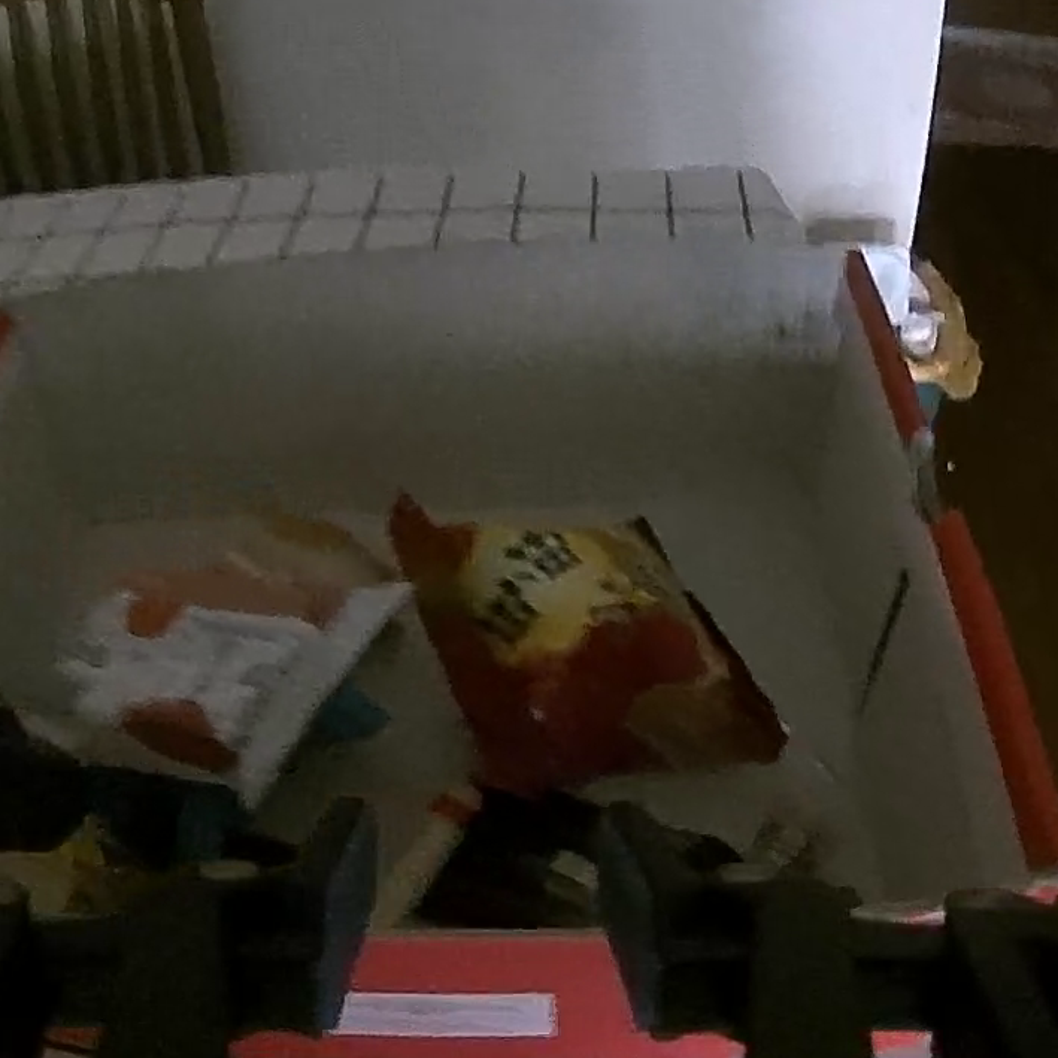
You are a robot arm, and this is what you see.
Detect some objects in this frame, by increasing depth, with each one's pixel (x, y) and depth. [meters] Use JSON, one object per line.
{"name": "white plastic snack package", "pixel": [217, 673], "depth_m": 0.270}
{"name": "red snack bag", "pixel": [570, 657], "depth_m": 0.271}

